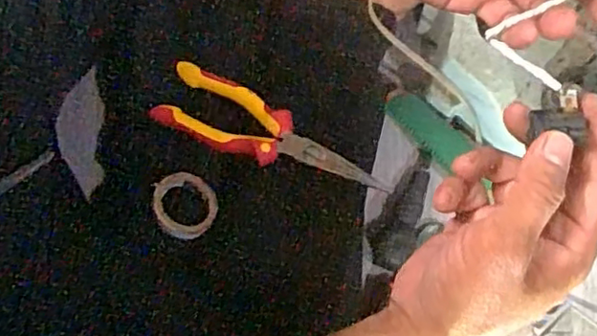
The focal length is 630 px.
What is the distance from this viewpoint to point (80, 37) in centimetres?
51.0

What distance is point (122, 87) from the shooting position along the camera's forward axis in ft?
1.698

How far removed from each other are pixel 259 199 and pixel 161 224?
0.080m

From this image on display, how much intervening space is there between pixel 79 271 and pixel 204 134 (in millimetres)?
139

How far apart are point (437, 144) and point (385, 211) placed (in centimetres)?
8.1

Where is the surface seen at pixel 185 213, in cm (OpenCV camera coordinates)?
(-9.0, 3.6, 49.5)

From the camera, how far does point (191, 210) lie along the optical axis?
19.58 inches

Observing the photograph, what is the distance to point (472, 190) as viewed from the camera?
34.4 cm

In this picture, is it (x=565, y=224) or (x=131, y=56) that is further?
(x=131, y=56)

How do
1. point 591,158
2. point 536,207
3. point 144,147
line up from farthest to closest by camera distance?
point 144,147
point 591,158
point 536,207

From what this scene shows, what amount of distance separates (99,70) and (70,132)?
0.188 feet

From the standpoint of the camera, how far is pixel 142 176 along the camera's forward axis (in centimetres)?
50.1

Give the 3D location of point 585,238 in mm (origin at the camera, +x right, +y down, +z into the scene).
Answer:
(138, 34, 300)

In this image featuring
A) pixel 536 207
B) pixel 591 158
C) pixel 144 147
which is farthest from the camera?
pixel 144 147

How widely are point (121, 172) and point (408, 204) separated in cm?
25.3

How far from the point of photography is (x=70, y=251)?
0.463m

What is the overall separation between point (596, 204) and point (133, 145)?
0.346 m

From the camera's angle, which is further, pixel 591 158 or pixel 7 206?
pixel 7 206

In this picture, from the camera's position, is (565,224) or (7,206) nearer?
(565,224)

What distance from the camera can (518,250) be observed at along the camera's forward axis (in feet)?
0.913

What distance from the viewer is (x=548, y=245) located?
301 mm

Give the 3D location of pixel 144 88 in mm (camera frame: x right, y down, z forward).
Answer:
(-128, -66, 523)

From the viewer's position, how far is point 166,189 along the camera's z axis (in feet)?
1.645
